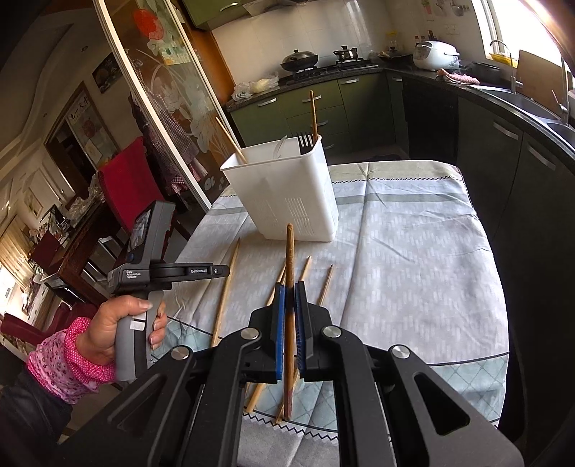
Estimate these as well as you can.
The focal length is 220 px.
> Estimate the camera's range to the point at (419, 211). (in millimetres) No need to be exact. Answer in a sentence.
The point at (419, 211) lies at roughly 325 mm from the camera.
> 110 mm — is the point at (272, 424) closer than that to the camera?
nope
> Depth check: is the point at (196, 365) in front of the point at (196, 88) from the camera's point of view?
yep
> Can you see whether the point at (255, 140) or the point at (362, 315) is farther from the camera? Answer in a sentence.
Comparing the point at (255, 140) with the point at (362, 315), the object at greater depth is the point at (255, 140).
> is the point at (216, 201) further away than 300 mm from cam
yep
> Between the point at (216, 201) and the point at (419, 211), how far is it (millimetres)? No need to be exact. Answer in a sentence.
The real-world distance between the point at (419, 211) and the point at (216, 201) is approximately 486 mm.
